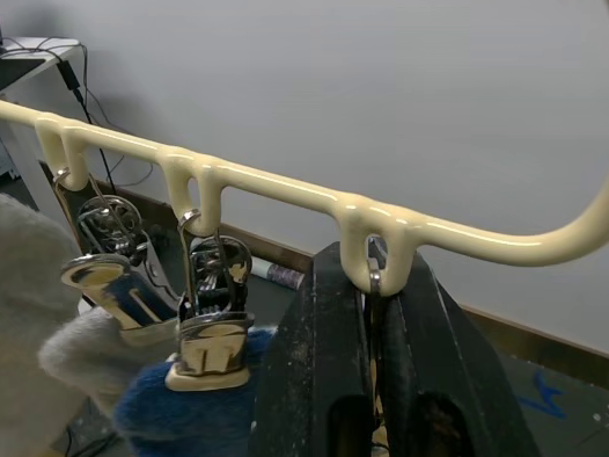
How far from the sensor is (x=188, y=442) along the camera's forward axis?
12.8 centimetres

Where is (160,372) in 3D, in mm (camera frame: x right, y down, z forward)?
(-35, 35, 113)

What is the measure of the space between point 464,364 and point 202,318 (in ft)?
0.203

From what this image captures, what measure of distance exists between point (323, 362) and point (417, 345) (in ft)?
0.046

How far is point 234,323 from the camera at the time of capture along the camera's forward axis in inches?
4.17

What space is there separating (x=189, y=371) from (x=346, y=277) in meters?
0.052

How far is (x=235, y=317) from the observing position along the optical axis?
0.349 ft

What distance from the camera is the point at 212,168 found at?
3.60 inches

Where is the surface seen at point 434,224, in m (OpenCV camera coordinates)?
(0.022, -0.001, 0.075)

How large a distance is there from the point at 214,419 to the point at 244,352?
2.6cm

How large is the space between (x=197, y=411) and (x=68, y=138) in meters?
0.073

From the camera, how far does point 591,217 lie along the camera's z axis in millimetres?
68

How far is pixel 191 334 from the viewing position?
0.350 ft

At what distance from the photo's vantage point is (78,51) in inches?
38.67

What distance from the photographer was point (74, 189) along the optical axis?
0.119 meters

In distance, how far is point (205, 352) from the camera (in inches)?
4.21

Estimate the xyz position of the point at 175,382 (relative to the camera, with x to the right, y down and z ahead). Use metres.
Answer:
(-0.031, 0.037, 0.111)
